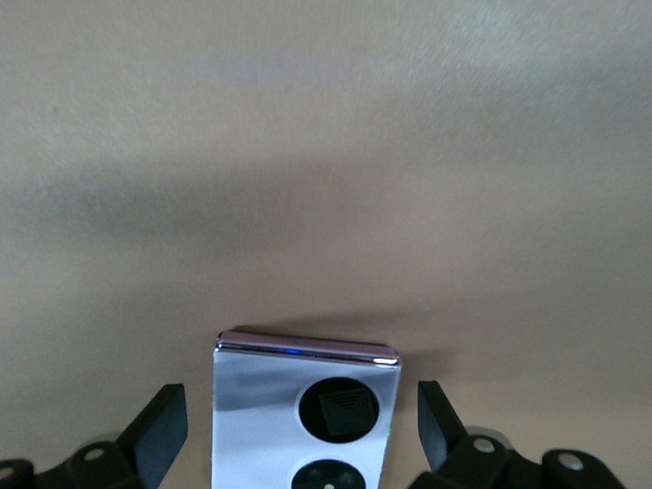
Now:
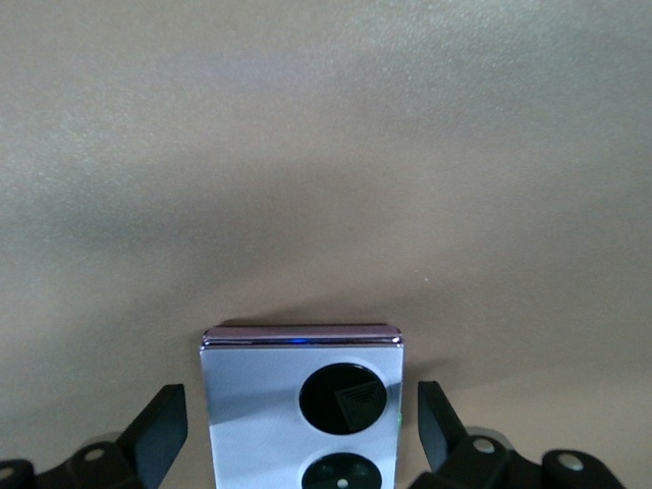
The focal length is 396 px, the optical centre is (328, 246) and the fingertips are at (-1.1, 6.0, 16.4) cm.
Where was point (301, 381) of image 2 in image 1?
[302, 390]
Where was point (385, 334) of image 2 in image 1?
[384, 355]
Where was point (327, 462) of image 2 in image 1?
[317, 466]
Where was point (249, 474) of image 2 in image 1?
[243, 471]
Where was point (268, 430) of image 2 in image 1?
[266, 432]
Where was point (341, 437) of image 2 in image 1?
[333, 445]
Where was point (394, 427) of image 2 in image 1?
[383, 441]
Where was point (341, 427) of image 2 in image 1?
[334, 436]
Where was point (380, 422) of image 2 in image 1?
[370, 435]
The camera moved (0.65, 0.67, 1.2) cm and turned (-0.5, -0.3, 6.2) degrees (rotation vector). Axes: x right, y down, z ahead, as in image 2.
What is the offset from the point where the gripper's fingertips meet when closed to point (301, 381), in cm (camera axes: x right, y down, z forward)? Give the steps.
Same point in image 1: (302, 390)
Lens distortion: small
With the camera's turn undone = (302, 390) rotated by (0.5, 0.3, -6.2) degrees = (320, 388)
Parallax in x = 320 - 301 = 19 px
Pixels from centre = 320 - 328 = -8 px
Depth = (focal length * move right - pixels from centre * move ahead) / parallax = (396 * 0.65 - (-8) * 1.2) / 19 = (257.4 - (-9.6)) / 19 = 267 / 19 = 14.1 cm
Right of the camera = (x - centre x) * depth / focal length = (301 - 328) * 14.1 / 396 = -1.0 cm
Down from the camera = (y - centre y) * depth / focal length = (381 - 246) * 14.1 / 396 = 4.8 cm
Offset = (right, down, depth) - fingertips = (-1.0, 4.8, 14.1) - (-1.1, 6.0, 16.4) = (0.1, -1.2, -2.3) cm
Between the fingers? maybe
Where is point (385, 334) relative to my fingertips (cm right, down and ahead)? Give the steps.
Same point in image 1: (384, 355)
Lens distortion: small
With the camera's turn undone = (384, 355) rotated by (0.5, 0.3, -6.2) degrees = (397, 345)
Parallax in x = 397 - 385 = 12 px
Pixels from centre = 397 - 328 = 69 px
Depth = (focal length * move right - pixels from centre * move ahead) / parallax = (396 * 0.65 - 69 * 1.2) / 12 = (257.4 - 82.8) / 12 = 174.6 / 12 = 14.5 cm
Right of the camera = (x - centre x) * depth / focal length = (385 - 328) * 14.5 / 396 = 2.1 cm
Down from the camera = (y - centre y) * depth / focal length = (334 - 246) * 14.5 / 396 = 3.2 cm
Offset = (right, down, depth) - fingertips = (2.1, 3.2, 14.5) - (-1.1, 6.0, 16.4) = (3.2, -2.8, -1.9) cm
Between the fingers? no
